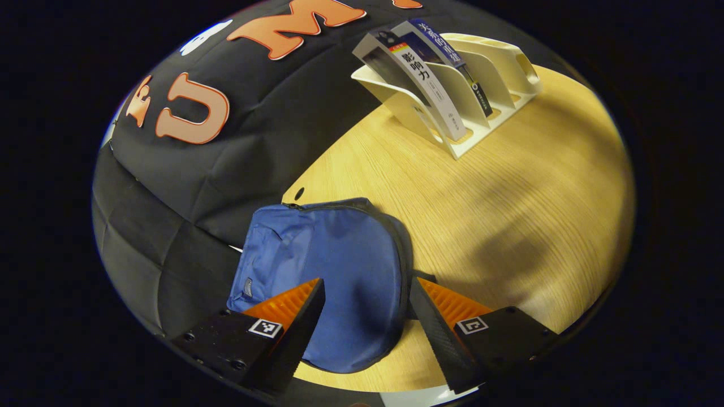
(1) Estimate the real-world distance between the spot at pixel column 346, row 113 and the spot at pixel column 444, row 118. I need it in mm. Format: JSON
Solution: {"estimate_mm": 471}
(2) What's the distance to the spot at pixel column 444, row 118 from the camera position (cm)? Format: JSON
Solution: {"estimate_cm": 20.7}
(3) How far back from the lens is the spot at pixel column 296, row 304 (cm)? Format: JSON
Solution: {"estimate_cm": 9.8}
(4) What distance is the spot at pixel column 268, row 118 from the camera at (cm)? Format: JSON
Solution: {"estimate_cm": 49.1}
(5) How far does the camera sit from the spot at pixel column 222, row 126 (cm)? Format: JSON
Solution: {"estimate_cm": 43.2}
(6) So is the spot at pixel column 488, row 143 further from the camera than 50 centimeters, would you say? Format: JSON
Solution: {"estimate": false}
